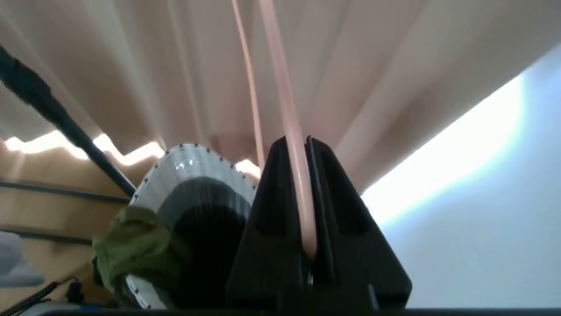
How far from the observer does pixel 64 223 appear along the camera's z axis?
0.991 m

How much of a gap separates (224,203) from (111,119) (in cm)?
45.4

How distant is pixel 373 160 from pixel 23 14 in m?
0.954

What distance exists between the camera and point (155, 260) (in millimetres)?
588

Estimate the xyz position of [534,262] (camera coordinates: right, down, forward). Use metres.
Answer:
(0.431, 0.176, 0.478)

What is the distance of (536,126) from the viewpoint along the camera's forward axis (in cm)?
51.0

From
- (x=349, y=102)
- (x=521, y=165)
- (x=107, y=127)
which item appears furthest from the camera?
(x=107, y=127)

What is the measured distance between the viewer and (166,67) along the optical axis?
66.1 cm

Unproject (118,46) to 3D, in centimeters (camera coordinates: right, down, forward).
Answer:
(-33.8, -23.5, 58.3)

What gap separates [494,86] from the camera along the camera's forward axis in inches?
22.61

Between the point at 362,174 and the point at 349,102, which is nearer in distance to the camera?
the point at 349,102

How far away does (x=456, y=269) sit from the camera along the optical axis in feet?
2.064

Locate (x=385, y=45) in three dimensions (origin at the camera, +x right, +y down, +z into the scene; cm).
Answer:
(19.9, -21.6, 53.7)

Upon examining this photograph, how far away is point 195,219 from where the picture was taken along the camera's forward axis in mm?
923

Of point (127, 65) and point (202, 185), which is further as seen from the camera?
point (202, 185)

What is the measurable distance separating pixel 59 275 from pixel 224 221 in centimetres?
57.3

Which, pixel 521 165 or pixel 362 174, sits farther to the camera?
pixel 362 174

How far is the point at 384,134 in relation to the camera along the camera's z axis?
825 mm

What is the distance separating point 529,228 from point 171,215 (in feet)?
2.651

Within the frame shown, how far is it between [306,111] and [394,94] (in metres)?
0.227

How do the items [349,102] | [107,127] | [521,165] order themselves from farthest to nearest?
[107,127], [349,102], [521,165]

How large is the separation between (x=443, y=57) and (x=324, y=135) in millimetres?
390

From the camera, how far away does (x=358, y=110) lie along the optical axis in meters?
0.735
